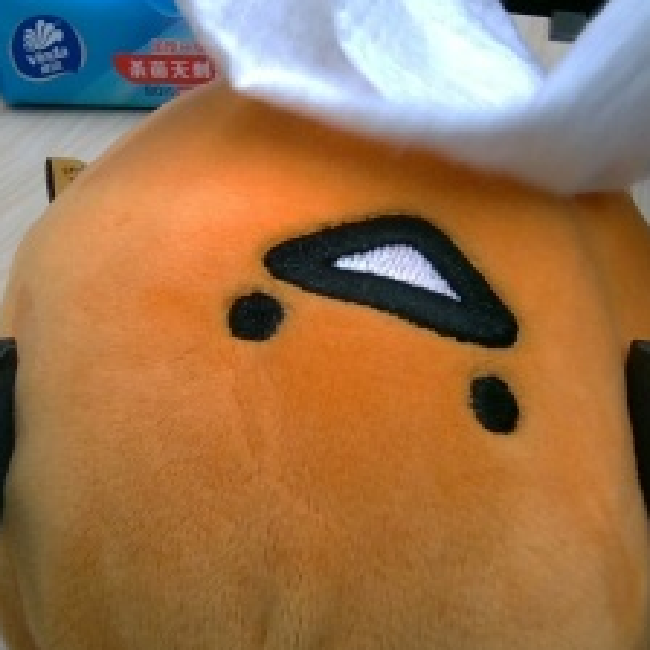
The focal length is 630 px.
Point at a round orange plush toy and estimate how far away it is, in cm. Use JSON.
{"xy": [323, 320], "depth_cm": 7.2}
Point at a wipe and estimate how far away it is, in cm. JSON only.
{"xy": [309, 47], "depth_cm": 7.9}
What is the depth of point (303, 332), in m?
0.072
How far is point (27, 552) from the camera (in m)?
0.076
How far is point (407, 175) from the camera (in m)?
0.080
